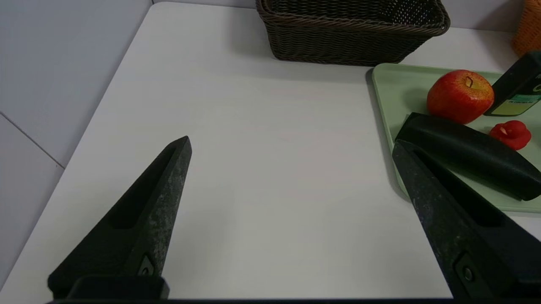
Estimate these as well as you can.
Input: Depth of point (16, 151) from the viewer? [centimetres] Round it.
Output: The distance between the lens and point (16, 151) is 27 centimetres.
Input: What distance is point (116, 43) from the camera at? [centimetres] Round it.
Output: Point (116, 43) is at a depth of 45 centimetres.
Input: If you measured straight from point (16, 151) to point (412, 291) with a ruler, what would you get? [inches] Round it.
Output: The direct distance between point (16, 151) and point (412, 291) works out to 17 inches.
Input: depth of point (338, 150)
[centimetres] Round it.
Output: Point (338, 150) appears at a camera distance of 38 centimetres.
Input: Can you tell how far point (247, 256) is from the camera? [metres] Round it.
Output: From the viewpoint of this photo, point (247, 256) is 0.29 metres away.
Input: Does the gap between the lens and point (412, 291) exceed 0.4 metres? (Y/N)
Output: N
